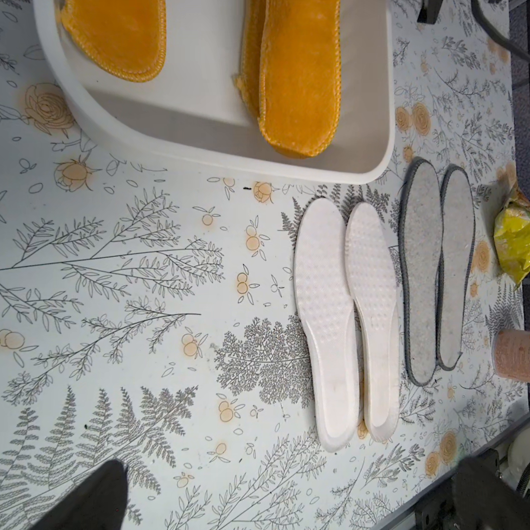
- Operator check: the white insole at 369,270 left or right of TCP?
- Right.
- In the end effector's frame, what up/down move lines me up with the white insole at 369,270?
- 6.3cm down.
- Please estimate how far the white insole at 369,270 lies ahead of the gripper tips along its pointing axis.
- 26.3cm.
